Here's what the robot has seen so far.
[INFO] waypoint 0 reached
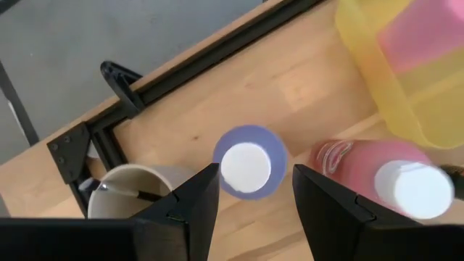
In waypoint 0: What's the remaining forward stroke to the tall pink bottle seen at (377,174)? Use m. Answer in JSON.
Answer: {"estimate_m": 0.023}
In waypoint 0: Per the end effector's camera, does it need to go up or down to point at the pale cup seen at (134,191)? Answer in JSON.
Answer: {"estimate": "down"}
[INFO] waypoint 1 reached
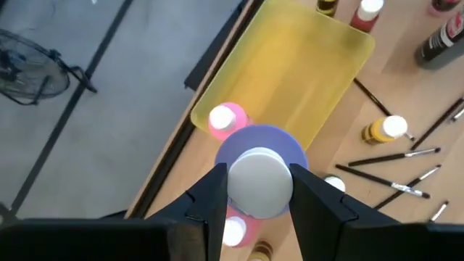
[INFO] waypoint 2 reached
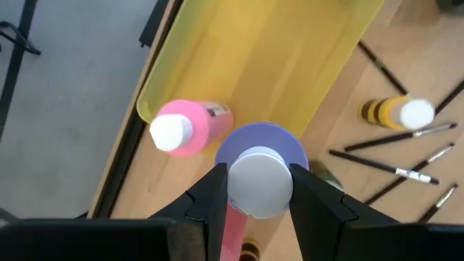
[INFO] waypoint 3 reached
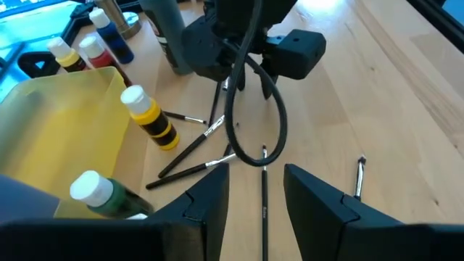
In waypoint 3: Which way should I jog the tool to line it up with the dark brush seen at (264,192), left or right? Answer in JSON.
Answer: {"estimate": "right"}
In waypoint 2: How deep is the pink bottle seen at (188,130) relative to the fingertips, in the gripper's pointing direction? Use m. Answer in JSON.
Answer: {"estimate_m": 0.076}
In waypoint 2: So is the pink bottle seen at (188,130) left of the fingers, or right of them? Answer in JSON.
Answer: {"estimate": "left"}
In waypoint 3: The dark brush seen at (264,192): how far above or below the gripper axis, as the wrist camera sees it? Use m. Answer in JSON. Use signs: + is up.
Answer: {"up_m": -0.100}
